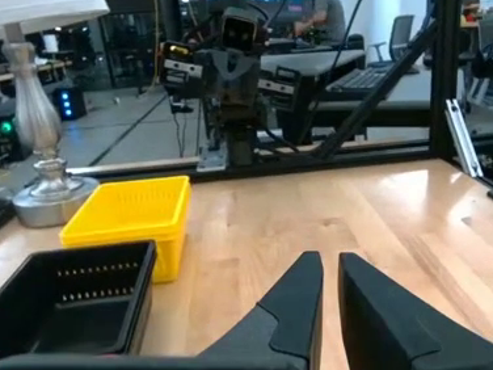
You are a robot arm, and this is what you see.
Operator: hmm, the black basket located at 68,308... left of my hand or right? Use a full sentence.
Robot: To bring the tool in line with the black basket located at 68,308, nudge it left.
Operator: Robot, how far forward along the gripper's pointing direction is the black basket located at 68,308 from your fingertips? Use a full sentence.
Robot: The black basket located at 68,308 lies ahead of the gripper tips, along the gripper axis, by 23.9 cm.
Operator: in gripper frame, up/down to the black basket located at 68,308? Use a full sentence.
Robot: The TCP, moving up or down in the tool frame to center on the black basket located at 68,308, needs to go 17.3 cm down.
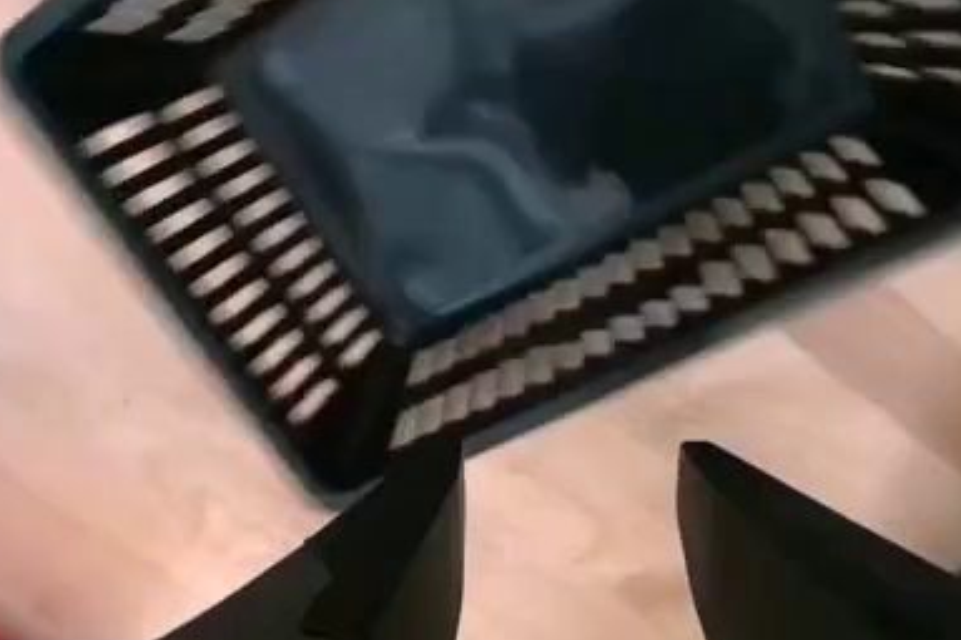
Operator: hmm, the black basket located at 357,382... left of my hand or right? Use a full sentence.
Robot: To bring the tool in line with the black basket located at 357,382, nudge it left.
Operator: Robot, how far forward along the gripper's pointing direction is the black basket located at 357,382 from your fingertips? Use a full sentence.
Robot: The black basket located at 357,382 lies ahead of the gripper tips, along the gripper axis, by 10.1 cm.
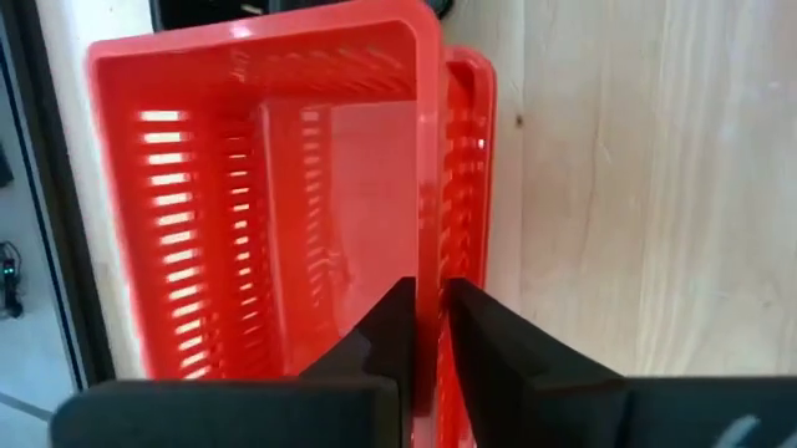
Operator: hmm, the red basket located at 294,122... left of my hand or right? Use a full sentence.
Robot: To bring the tool in line with the red basket located at 294,122, nudge it left.
Operator: Robot, how far forward along the gripper's pointing direction is the red basket located at 294,122 from your fingertips? Use a full sentence.
Robot: The red basket located at 294,122 lies ahead of the gripper tips, along the gripper axis, by 7.9 cm.
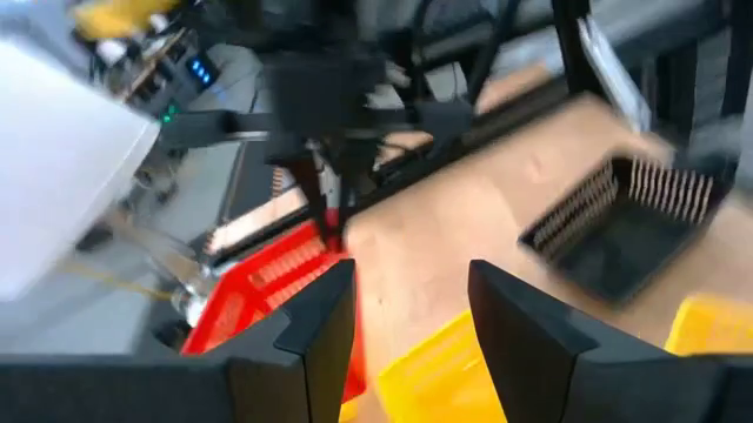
Operator: hmm, the red basket located at 291,262... left of my hand or right? Use a full sentence.
Robot: To bring the tool in line with the red basket located at 291,262, nudge it left.
Operator: Robot, how far forward along the gripper's pointing direction is the red basket located at 291,262 from your fingertips? Use a full sentence.
Robot: The red basket located at 291,262 lies ahead of the gripper tips, along the gripper axis, by 19.8 cm.
